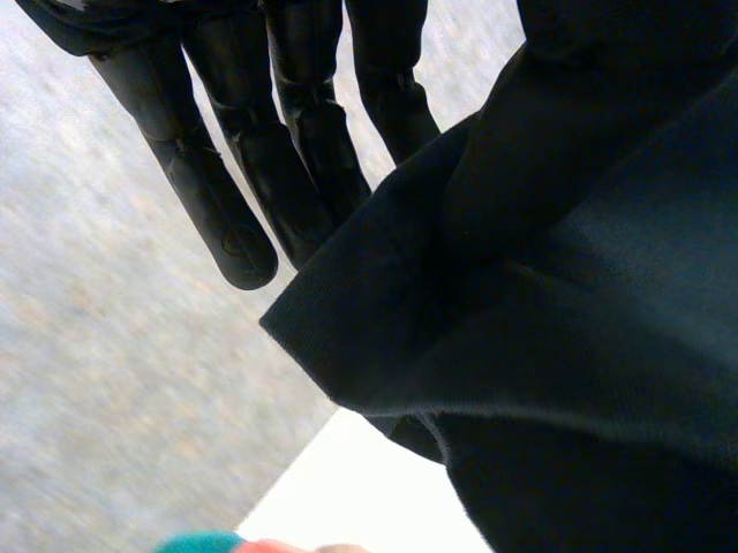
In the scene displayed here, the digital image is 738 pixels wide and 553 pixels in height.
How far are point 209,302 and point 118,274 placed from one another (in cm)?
12.9

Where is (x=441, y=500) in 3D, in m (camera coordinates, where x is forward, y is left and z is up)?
(0.459, -0.072, -0.225)

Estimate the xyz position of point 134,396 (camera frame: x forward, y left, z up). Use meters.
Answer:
(0.645, 0.338, -0.167)

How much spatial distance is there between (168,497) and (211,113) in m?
0.577

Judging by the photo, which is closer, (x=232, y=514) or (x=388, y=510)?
(x=388, y=510)

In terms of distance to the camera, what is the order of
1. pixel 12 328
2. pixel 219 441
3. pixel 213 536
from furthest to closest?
pixel 219 441 → pixel 12 328 → pixel 213 536

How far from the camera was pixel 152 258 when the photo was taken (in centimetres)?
65.1

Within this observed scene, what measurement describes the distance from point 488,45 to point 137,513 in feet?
3.288

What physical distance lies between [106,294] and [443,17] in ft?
2.439

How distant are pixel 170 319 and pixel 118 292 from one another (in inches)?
3.12

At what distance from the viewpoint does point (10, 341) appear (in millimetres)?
586

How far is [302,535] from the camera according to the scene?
0.578 metres

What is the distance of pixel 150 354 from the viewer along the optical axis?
0.652 meters

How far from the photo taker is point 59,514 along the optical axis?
2.007 feet

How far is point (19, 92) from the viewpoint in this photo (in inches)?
22.95

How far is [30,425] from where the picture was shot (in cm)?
59.6

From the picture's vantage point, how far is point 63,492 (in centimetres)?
61.3

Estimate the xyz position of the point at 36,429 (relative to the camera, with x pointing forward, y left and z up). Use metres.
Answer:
(0.599, 0.446, -0.199)

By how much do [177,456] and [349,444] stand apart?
259 millimetres

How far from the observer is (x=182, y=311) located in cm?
66.8

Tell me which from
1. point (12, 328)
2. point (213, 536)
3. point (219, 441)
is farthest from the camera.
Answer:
point (219, 441)

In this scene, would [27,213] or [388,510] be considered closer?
[388,510]

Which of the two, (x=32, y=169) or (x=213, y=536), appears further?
(x=32, y=169)
